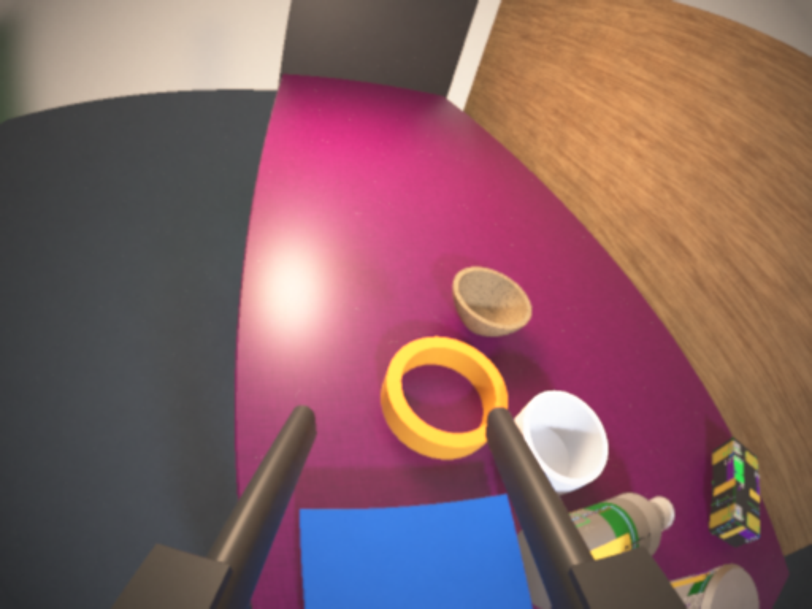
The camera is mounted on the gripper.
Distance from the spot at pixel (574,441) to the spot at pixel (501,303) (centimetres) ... 15.7 centimetres
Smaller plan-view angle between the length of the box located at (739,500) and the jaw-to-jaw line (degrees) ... 56°
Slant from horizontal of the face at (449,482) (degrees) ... 0°
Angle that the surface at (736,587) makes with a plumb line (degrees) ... 90°
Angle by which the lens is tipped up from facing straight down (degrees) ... 46°
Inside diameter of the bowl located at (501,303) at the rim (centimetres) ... 7.1 centimetres
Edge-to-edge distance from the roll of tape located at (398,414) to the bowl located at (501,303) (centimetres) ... 2.3 centimetres
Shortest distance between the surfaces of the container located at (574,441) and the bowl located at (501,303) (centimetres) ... 7.0 centimetres
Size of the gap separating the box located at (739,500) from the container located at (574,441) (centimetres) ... 20.2 centimetres
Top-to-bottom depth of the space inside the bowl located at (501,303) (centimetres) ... 3.2 centimetres
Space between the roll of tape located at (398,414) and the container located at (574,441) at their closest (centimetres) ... 0.7 centimetres
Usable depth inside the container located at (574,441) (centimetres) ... 4.2 centimetres
